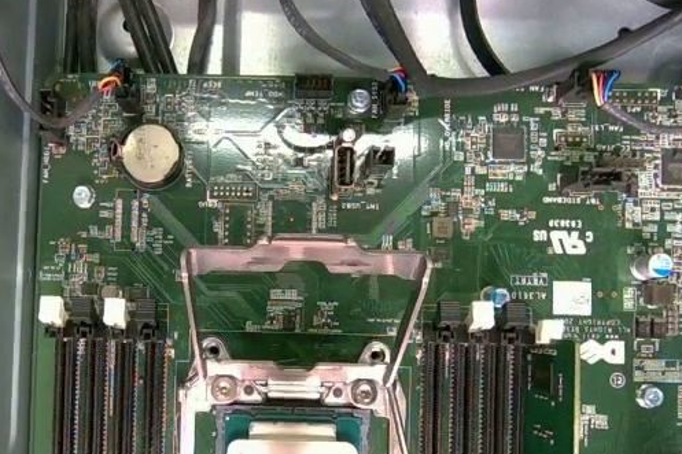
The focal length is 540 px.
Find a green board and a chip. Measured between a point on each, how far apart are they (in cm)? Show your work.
Green board: at (471, 196), depth ≈ 18.6 cm
Chip: at (678, 162), depth ≈ 18.3 cm
Difference across the image ≈ 7.2 cm
Depth difference = 18.6 − 18.3 = 0.3 cm
Total distance = √(difference across the image² + depth difference²) = √(7.2² + 0.3²) = 7.2 cm
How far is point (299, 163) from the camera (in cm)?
18.7
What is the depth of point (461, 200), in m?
0.186
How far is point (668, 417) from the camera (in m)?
0.181
